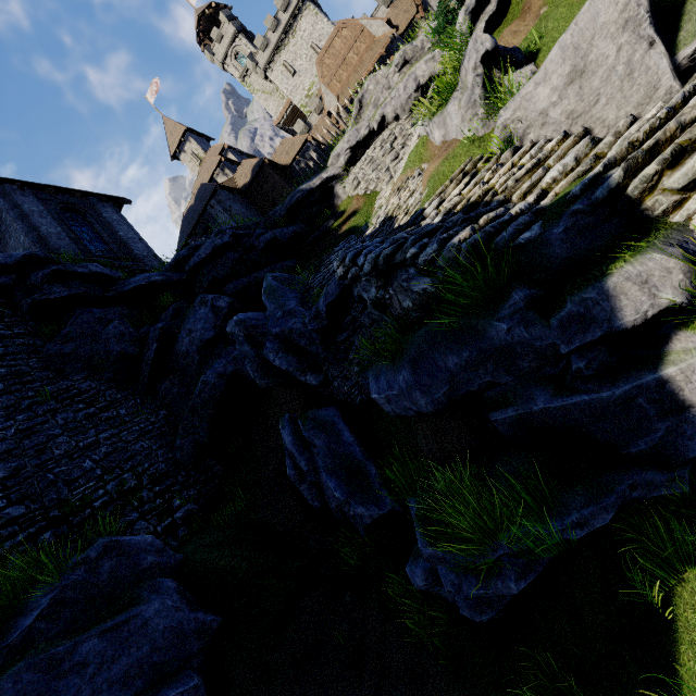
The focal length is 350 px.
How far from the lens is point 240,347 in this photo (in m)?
11.1

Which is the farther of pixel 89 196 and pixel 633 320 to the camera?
pixel 89 196

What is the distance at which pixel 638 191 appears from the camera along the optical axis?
3268mm

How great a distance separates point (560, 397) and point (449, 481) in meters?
1.74

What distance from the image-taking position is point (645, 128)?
377cm

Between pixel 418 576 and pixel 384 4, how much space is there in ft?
164

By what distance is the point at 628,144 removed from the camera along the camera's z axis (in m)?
3.75

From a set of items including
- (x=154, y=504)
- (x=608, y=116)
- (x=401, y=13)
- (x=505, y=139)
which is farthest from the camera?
(x=401, y=13)

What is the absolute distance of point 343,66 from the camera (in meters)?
25.8

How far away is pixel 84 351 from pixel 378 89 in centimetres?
1833

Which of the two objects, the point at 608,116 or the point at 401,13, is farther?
the point at 401,13

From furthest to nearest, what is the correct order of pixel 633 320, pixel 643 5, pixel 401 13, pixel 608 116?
pixel 401 13 > pixel 608 116 > pixel 643 5 > pixel 633 320

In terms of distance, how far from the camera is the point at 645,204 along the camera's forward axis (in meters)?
3.31

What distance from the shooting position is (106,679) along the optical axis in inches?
201

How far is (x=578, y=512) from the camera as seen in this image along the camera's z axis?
128 inches

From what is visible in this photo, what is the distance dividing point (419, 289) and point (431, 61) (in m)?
16.4

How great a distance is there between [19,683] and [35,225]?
727 inches

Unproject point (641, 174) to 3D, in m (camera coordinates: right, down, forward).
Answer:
(2.65, -1.57, 3.14)

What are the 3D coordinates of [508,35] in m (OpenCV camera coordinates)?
(4.31, -8.39, 9.34)

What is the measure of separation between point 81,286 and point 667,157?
699 inches

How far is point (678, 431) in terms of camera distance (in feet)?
10.0

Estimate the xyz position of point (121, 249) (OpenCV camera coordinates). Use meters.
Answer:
(-12.37, -5.37, 18.98)

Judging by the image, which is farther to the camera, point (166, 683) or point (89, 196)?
point (89, 196)
